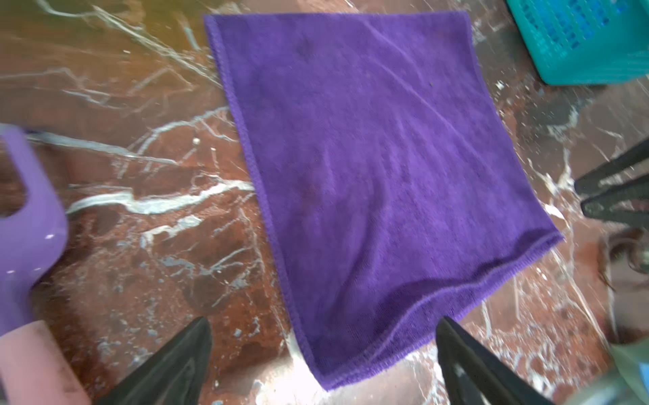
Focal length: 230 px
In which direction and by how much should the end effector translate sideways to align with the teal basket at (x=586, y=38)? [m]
It comes to 0.309m right.
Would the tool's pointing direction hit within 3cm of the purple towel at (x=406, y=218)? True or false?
False
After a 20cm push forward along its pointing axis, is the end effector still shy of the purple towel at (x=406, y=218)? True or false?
False
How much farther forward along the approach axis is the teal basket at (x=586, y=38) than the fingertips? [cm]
25.0cm in the pointing direction.
